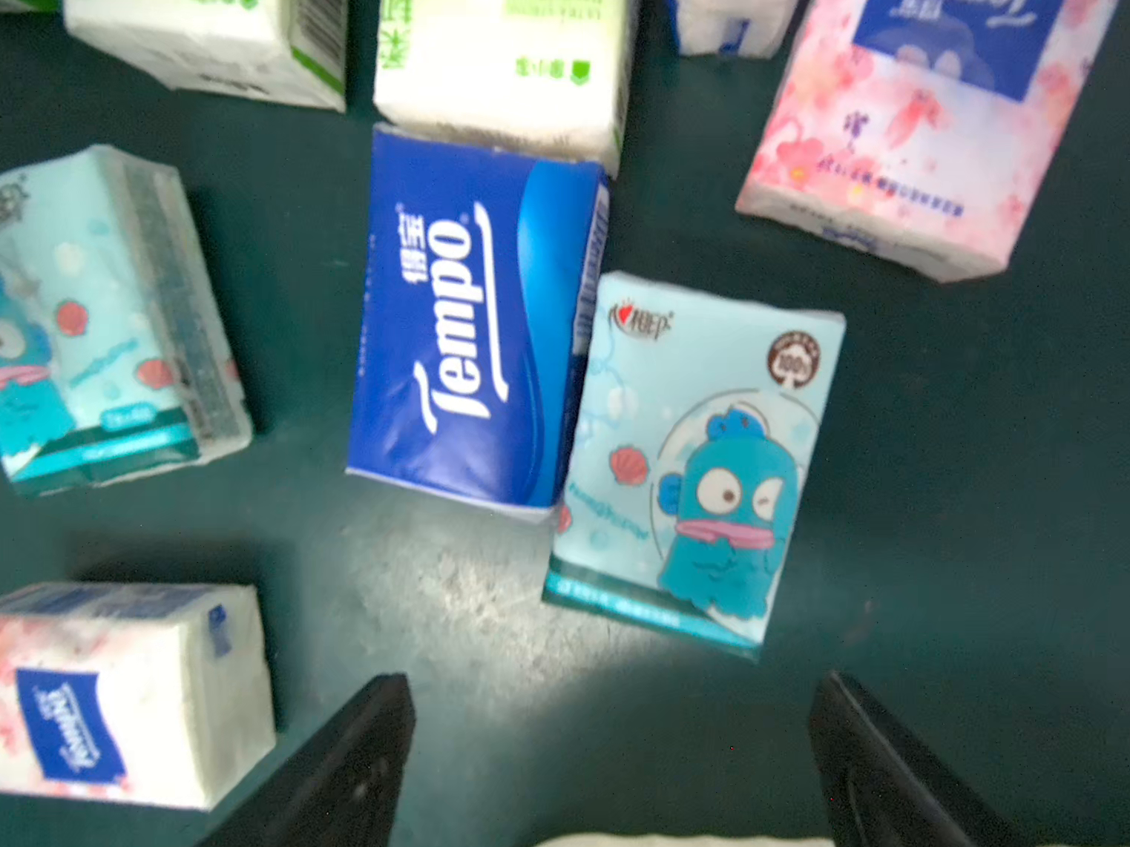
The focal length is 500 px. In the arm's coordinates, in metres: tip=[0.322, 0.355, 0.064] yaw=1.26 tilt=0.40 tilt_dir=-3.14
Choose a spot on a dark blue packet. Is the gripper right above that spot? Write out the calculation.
Dark blue packet: at (470, 324)
Where the gripper would land: (630, 602)
Error right in the picture ~ -0.034 m
Error up in the picture ~ 0.070 m
Picture right, in the arm's axes = (cos(yaw), sin(yaw)) = (cos(1.26), sin(1.26)) = (0.306, 0.952)
Picture up, in the arm's axes = (-sin(yaw), cos(yaw)) = (-0.952, 0.306)
Move = error right * picture right + error up * picture up = -0.034 * (0.306, 0.952) + 0.070 * (-0.952, 0.306) = (-0.077, -0.011) m
Target = tip + move = (0.322, 0.355) + (-0.077, -0.011) = (0.245, 0.344) m
Distance to move = sqrt((-0.077)**2 + (-0.011)**2) = 0.078 m
Lined up (within 0.02 m)? 0.078 >= 0.02, so no
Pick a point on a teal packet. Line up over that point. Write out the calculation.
Teal packet: at (698, 461)
Where the gripper would land: (630, 602)
Error right in the picture ~ 0.015 m
Error up in the picture ~ 0.044 m
Picture right, in the arm's axes = (cos(yaw), sin(yaw)) = (cos(1.26), sin(1.26)) = (0.306, 0.952)
Picture up, in the arm's axes = (-sin(yaw), cos(yaw)) = (-0.952, 0.306)
Move = error right * picture right + error up * picture up = 0.015 * (0.306, 0.952) + 0.044 * (-0.952, 0.306) = (-0.037, 0.028) m
Target = tip + move = (0.322, 0.355) + (-0.037, 0.028) = (0.285, 0.383) m
Distance to move = sqrt((-0.037)**2 + 0.028**2) = 0.046 m
Lined up before the move (within 0.02 m)? 0.046 >= 0.02, so no
